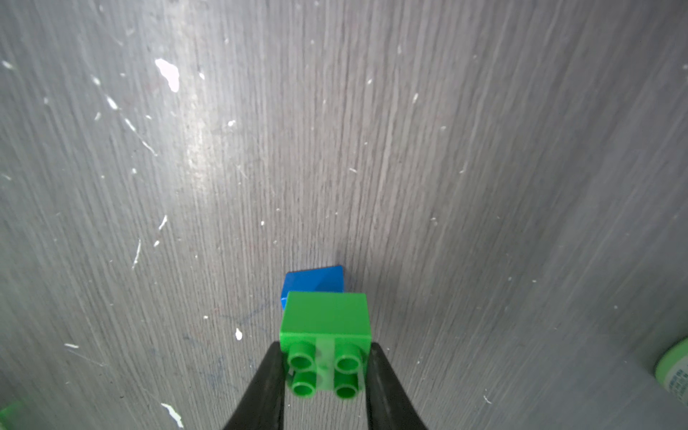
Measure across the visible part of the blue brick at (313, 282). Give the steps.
Actual span: about 3.3 cm
Opposite edges: (281, 291), (343, 275)
Span in pixels = sqrt((343 - 281)^2 + (291 - 275)^2) = 64 px
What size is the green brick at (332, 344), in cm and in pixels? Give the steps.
Actual span: about 3.2 cm
Opposite edges: (280, 343), (370, 346)
Span in pixels = sqrt((370 - 280)^2 + (346 - 343)^2) = 90 px
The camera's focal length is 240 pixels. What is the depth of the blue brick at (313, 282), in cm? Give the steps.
Depth = focal length * actual span / span in pixels = 240 * 3.3 / 64 = 12.4 cm
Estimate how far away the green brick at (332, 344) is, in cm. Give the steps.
Depth = focal length * actual span / span in pixels = 240 * 3.2 / 90 = 8.5 cm
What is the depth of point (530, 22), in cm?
8.8
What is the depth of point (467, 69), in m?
0.094
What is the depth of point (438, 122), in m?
0.102
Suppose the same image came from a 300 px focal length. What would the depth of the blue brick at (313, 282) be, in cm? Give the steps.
Depth = focal length * actual span / span in pixels = 300 * 3.3 / 64 = 15.5 cm
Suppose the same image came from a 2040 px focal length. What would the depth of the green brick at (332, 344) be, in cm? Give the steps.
Depth = focal length * actual span / span in pixels = 2040 * 3.2 / 90 = 72.5 cm
